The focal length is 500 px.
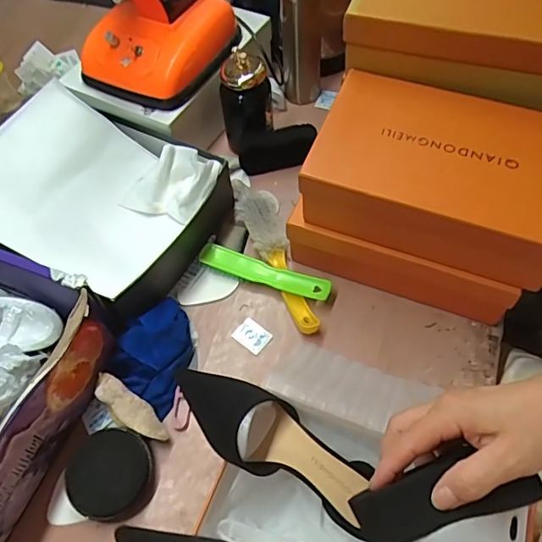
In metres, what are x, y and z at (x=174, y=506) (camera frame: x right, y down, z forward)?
(-0.109, 0.263, 0.555)

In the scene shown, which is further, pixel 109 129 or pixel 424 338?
pixel 109 129

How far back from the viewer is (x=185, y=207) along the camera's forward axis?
0.686 metres

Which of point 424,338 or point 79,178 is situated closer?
point 424,338

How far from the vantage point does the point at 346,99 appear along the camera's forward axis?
1.982ft

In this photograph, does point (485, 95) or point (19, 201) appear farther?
point (19, 201)

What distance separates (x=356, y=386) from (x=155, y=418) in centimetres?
23.5

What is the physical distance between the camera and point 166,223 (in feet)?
2.274

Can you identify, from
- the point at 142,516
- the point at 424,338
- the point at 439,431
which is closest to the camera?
the point at 439,431

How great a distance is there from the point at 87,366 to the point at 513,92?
22.97 inches

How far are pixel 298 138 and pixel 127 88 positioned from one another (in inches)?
10.52

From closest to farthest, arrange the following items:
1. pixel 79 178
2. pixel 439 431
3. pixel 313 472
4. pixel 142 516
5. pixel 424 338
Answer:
1. pixel 439 431
2. pixel 313 472
3. pixel 142 516
4. pixel 424 338
5. pixel 79 178

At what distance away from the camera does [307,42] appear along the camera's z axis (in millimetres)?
808

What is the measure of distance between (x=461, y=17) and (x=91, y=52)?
1.672 ft

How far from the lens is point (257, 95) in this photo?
742 millimetres

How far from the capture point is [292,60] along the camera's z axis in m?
0.822

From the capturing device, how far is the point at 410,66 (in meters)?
0.584

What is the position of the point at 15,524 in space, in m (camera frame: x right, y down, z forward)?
(-0.277, 0.275, 0.538)

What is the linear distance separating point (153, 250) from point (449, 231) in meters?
0.387

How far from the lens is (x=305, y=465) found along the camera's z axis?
49.4 centimetres

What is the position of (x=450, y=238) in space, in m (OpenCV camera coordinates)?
(0.195, -0.035, 0.539)

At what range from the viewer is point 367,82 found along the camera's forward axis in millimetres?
605

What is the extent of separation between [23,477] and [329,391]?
1.103 feet
